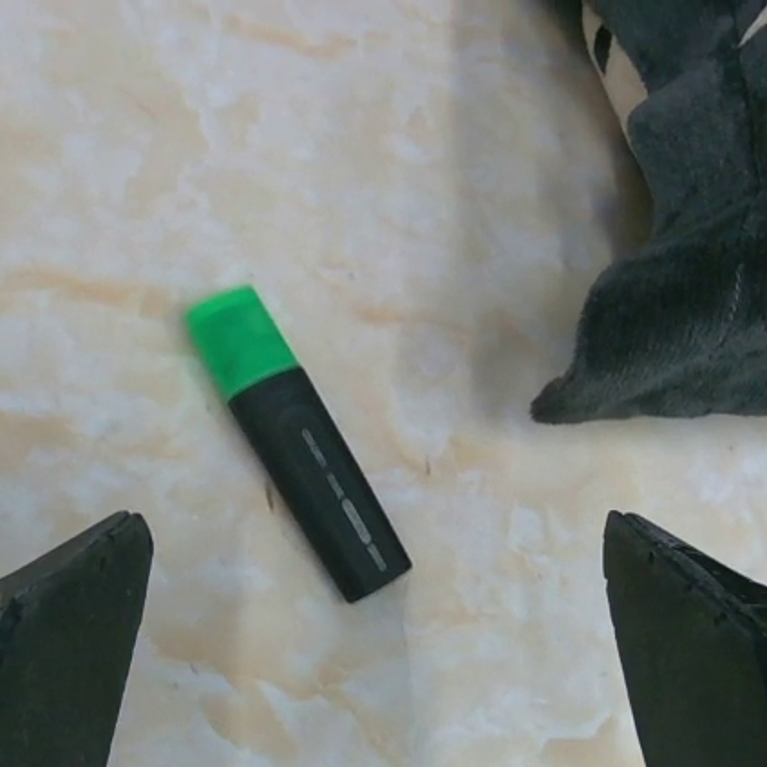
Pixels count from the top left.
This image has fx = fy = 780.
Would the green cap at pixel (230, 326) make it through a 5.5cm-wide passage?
yes
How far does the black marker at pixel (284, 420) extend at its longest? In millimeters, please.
About 103mm, I think.
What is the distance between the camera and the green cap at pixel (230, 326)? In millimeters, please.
Approximately 244mm.
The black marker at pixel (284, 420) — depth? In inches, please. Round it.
Looks like 9in.
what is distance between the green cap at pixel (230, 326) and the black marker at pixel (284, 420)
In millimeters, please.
My estimate is 35mm.
